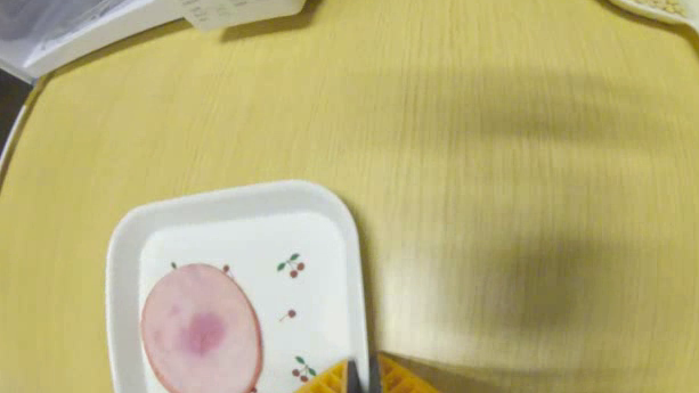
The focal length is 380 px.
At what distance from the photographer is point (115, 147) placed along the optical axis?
24.1 cm

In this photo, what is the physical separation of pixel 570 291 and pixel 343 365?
0.352 feet

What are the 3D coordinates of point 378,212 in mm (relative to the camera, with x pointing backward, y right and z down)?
(-175, 14, 9)

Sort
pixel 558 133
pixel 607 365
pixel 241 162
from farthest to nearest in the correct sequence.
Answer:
pixel 241 162
pixel 558 133
pixel 607 365

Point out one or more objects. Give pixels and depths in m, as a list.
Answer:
- white square plate [313, 246]: 0.172 m

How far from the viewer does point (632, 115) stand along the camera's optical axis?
0.520ft

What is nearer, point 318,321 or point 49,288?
point 318,321

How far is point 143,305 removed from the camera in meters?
0.184

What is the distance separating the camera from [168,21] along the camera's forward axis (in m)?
0.271

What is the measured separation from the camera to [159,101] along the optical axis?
0.804 feet

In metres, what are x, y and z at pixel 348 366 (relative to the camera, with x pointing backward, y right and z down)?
(-0.133, 0.000, 0.078)

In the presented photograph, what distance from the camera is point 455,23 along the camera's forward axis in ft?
0.678

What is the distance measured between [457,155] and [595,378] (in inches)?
5.66

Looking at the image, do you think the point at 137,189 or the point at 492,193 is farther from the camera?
the point at 137,189

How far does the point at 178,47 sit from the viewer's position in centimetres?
26.4

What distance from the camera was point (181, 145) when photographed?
0.223 meters

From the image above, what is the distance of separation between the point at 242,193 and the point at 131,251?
91mm

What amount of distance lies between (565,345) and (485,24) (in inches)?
8.54
